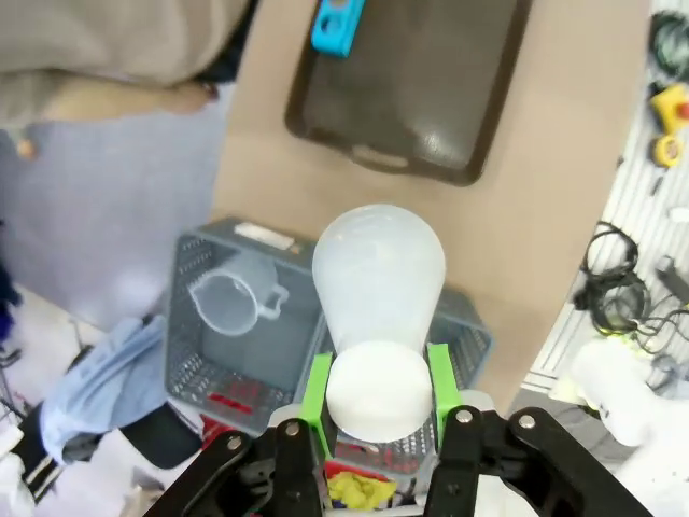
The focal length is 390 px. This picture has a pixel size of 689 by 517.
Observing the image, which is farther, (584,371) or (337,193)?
(584,371)

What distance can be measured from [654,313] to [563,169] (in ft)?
1.60

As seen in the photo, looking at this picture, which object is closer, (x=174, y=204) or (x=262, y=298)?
(x=262, y=298)

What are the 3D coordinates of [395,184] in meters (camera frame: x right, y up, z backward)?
(0.070, 0.117, -0.560)

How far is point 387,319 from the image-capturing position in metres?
0.15

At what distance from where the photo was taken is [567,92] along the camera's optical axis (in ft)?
1.56

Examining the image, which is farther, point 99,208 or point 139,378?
point 99,208

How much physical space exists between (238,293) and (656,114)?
86.2 cm

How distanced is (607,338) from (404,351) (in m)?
0.79

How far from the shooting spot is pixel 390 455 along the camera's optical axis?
2.037ft

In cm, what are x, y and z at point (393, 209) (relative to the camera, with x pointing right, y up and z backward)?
(2.6, 3.2, -22.4)

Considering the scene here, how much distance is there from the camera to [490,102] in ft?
1.62

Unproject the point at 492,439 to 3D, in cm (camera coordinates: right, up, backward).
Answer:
(4.1, -4.9, -9.8)

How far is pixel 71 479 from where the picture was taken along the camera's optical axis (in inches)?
104.34

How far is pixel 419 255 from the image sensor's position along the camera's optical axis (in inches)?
7.84

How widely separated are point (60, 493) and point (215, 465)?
4.72 meters

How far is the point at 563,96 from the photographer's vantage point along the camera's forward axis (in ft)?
1.57

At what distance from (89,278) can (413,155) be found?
1974 millimetres

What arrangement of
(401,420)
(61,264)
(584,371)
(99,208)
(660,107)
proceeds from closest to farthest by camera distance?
(401,420) → (660,107) → (584,371) → (99,208) → (61,264)

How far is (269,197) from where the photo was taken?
1.929ft

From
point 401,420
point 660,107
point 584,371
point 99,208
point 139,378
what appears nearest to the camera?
point 401,420

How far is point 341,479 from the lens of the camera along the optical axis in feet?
5.27

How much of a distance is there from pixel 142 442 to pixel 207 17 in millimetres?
1762
